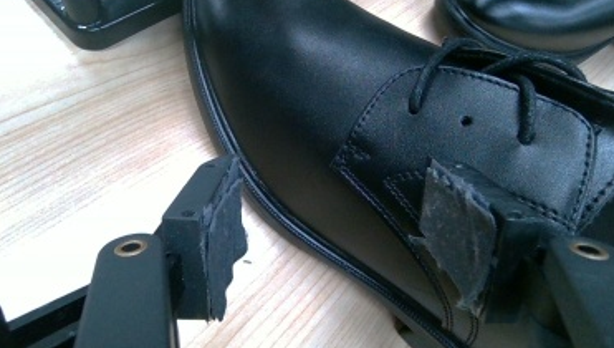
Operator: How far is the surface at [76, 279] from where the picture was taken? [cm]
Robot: about 14.2 centimeters
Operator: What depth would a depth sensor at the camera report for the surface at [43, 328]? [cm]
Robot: about 6.2 centimeters
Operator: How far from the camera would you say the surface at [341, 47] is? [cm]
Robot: about 14.4 centimeters
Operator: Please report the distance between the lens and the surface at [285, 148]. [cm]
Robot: about 15.0 centimeters
